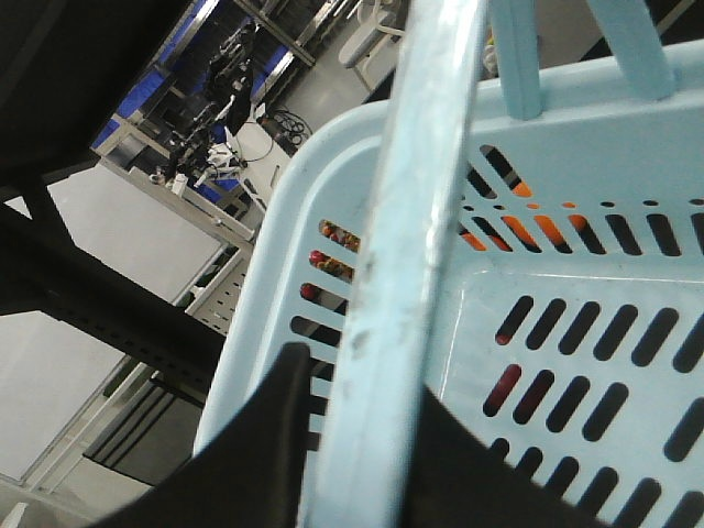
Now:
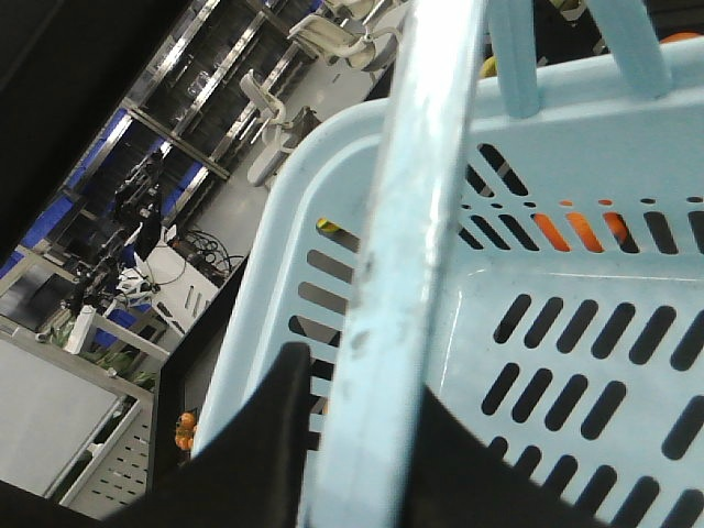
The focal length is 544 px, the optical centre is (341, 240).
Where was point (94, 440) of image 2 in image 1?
[197, 282]
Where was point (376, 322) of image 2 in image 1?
moved
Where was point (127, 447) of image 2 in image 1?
[226, 292]
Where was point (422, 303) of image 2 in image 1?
moved
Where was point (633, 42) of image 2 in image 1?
moved
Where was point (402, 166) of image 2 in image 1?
moved
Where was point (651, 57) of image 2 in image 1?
moved
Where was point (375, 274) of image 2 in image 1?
moved
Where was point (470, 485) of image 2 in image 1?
on the gripper
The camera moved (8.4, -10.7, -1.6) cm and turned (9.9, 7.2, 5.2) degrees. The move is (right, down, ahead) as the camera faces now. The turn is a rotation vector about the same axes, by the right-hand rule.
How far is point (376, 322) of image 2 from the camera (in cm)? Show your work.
Match in image 1: it moved, so can't triangulate
Estimated depth: about 7.7 cm
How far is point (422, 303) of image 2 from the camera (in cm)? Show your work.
Match in image 1: it moved, so can't triangulate
Estimated depth: about 7.7 cm
